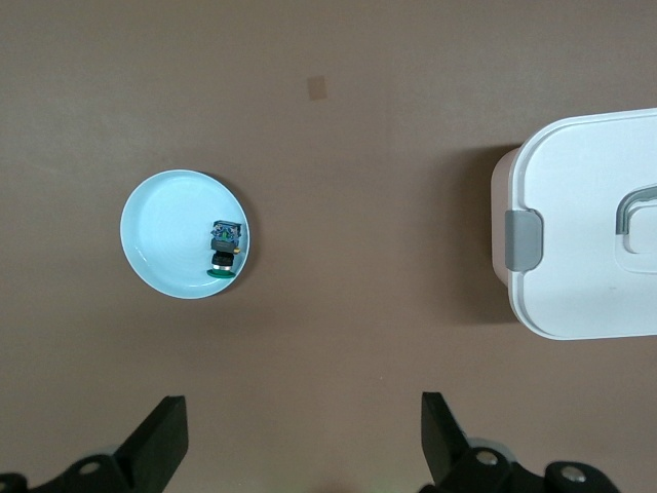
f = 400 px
To get the lid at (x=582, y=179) over to the plate at (x=171, y=211), would it have to go right or left in the image? -> Left
Does the plate at (x=171, y=211) exceed the width that fits between gripper fingers opened to 10 cm? -> Yes
